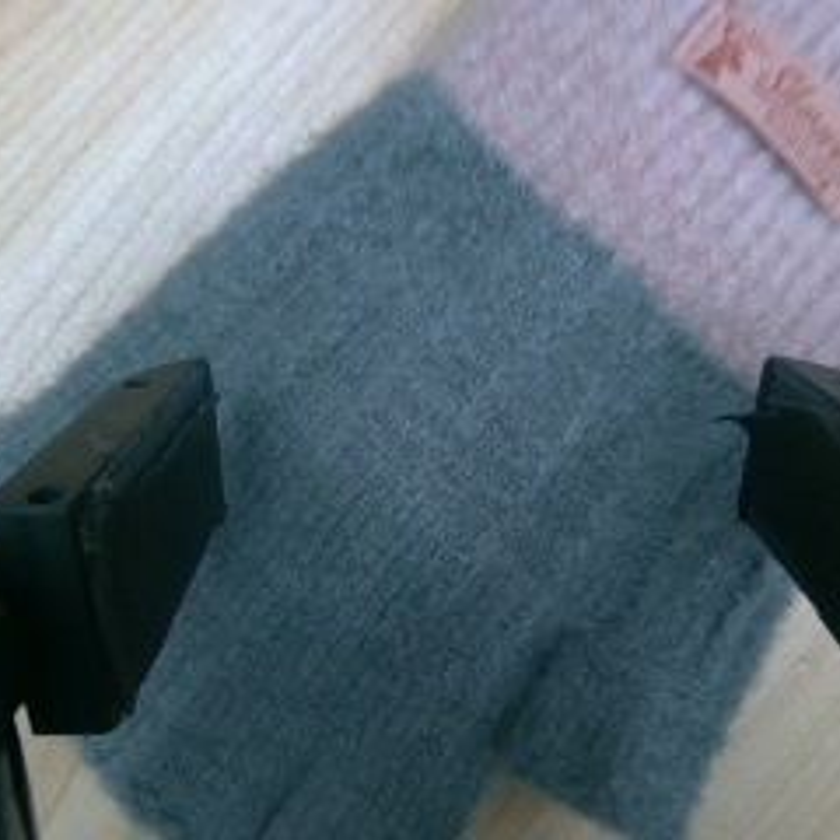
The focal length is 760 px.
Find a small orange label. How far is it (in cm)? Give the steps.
Pixel: (729, 54)
Edges: (756, 132), (815, 72)
Span in pixels = √((815 − 756)² + (132 − 72)²) = 84 px
Physical span ≈ 1.0 cm
Distance from the camera = focal length × physical span ÷ span in pixels = 760 × 1.0 ÷ 84 = 9.0 cm
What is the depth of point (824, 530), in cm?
8.3
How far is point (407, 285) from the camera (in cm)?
11.2
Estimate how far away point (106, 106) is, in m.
0.128
